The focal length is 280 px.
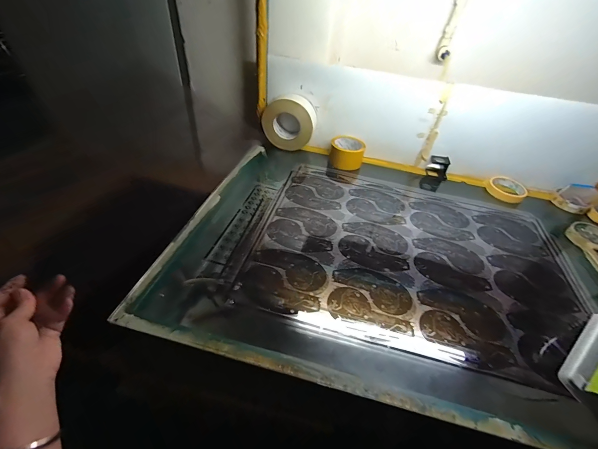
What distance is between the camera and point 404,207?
659mm

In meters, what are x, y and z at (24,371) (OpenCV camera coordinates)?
(-0.292, 0.157, 0.294)

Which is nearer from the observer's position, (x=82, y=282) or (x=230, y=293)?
(x=230, y=293)

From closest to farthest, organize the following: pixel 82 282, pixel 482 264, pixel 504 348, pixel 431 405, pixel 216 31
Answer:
pixel 431 405, pixel 504 348, pixel 482 264, pixel 82 282, pixel 216 31

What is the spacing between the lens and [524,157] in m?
0.841

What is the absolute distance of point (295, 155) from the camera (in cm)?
88.4

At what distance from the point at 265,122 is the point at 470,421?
764 mm

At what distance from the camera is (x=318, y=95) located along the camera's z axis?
0.759 meters

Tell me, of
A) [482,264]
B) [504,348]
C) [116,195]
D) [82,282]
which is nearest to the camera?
[504,348]

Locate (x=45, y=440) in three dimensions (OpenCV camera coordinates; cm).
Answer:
(-25.5, 21.8, 27.9)

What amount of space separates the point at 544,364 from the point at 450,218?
0.328 meters

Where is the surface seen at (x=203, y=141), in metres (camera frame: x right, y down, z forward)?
(-0.340, -0.296, 0.983)

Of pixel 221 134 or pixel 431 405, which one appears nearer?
pixel 431 405

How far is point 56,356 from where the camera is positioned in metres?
0.332

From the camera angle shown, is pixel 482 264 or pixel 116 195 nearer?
pixel 482 264

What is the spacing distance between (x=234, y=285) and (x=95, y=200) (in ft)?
3.803

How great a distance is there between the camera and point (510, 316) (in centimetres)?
46.2

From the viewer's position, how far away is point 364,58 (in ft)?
2.862

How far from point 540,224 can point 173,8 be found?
44.00 inches

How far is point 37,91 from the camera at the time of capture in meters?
1.149

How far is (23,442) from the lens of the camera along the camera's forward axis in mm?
263

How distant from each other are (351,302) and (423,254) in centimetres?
19.9

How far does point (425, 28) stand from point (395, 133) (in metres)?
0.294
